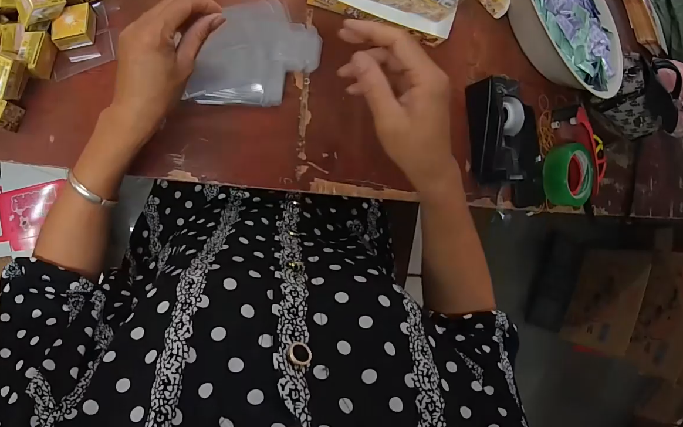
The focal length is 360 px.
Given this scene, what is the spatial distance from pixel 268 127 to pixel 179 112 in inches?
4.28

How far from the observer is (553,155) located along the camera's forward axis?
541mm

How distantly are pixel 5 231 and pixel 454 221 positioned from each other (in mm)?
979

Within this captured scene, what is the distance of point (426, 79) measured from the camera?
0.258 meters

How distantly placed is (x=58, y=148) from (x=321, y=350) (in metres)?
0.377

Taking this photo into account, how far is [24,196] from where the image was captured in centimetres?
62.8

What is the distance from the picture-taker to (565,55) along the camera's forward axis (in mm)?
518

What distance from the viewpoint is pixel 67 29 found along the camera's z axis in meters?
0.296

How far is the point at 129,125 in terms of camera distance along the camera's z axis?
0.261 m

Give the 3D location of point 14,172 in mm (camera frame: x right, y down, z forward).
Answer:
(-798, -81, 625)

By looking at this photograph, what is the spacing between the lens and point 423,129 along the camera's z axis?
0.897 feet

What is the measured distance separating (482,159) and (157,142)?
1.421 ft

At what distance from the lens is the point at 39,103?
316mm

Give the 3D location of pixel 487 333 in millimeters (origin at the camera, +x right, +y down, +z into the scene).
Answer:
(166, 133, 364)

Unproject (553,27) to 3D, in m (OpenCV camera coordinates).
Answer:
(0.395, -0.298, 0.497)

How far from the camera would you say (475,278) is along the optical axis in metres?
0.362

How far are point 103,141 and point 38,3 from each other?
0.209 meters
